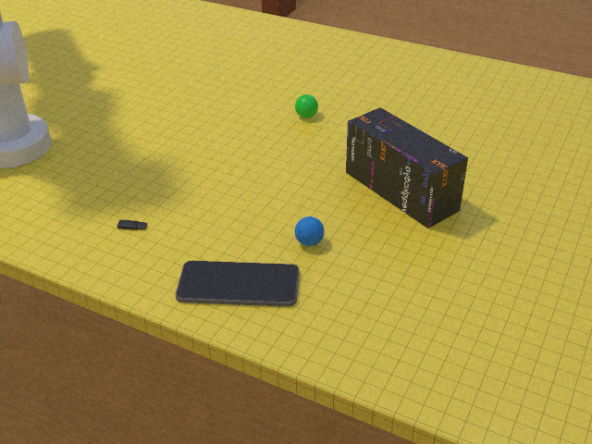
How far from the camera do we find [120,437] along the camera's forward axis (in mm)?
1634

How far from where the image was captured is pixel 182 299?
915 mm

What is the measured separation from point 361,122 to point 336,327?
0.334 m

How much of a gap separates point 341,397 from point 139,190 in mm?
477

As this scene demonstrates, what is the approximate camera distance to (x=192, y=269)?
95.6 centimetres

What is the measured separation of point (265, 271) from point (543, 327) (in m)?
0.344

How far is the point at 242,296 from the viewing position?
3.006 ft

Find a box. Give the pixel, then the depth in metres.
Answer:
(405, 166), 1.014 metres

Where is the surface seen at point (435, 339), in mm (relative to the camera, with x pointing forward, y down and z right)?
(867, 137, 162)

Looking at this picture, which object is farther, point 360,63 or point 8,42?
point 360,63

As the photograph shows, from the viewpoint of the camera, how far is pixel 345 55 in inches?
57.19

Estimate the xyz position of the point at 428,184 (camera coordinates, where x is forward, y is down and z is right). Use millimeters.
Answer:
(990, -50, 176)

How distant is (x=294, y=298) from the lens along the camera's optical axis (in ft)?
2.994

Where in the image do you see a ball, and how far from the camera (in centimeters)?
(309, 231), 97.6 centimeters

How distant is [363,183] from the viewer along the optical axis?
1.111 m

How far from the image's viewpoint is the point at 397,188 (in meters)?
1.048

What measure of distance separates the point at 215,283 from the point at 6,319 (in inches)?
46.91

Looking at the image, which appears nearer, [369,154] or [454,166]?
[454,166]

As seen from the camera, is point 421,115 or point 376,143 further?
point 421,115
